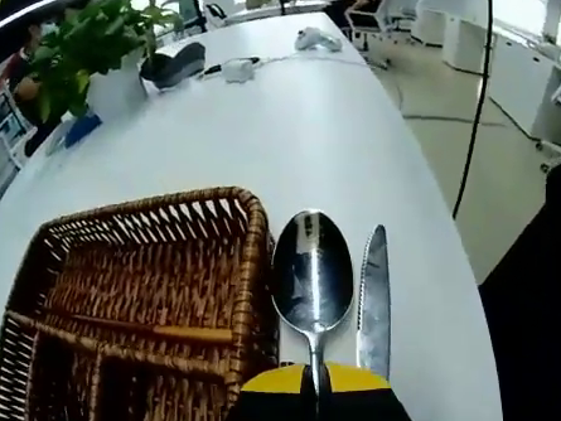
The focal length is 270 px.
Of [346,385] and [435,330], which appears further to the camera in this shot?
[435,330]

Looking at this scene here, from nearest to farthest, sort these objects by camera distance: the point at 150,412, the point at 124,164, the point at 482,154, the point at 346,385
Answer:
the point at 346,385, the point at 150,412, the point at 124,164, the point at 482,154

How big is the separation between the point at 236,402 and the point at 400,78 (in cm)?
271.9

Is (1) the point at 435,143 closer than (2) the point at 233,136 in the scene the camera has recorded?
No

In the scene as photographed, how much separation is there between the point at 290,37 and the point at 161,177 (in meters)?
0.665

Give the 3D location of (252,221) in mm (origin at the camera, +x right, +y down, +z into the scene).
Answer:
(-14, 5, 132)

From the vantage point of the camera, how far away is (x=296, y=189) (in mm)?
219

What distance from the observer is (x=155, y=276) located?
0.180 meters

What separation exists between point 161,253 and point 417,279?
185mm

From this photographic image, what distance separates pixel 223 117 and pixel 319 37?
354 millimetres

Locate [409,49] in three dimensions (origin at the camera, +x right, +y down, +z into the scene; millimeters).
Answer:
(1706, -2367, 2961)

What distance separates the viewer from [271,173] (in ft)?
0.784

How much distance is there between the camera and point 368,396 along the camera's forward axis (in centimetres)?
6.9

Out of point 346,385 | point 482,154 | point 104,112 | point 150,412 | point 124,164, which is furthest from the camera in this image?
point 482,154

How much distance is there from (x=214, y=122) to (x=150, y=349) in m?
0.280

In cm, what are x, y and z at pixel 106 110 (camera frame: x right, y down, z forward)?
(-40.4, -24.8, 49.2)

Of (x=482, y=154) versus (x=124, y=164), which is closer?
(x=124, y=164)

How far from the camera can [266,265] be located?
0.444 ft

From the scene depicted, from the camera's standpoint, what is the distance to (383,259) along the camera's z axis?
0.162 m

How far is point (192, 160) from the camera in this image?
0.922 feet

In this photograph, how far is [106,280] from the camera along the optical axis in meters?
0.186

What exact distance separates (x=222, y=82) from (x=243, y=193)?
0.400 meters

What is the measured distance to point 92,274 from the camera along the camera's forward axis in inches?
7.62
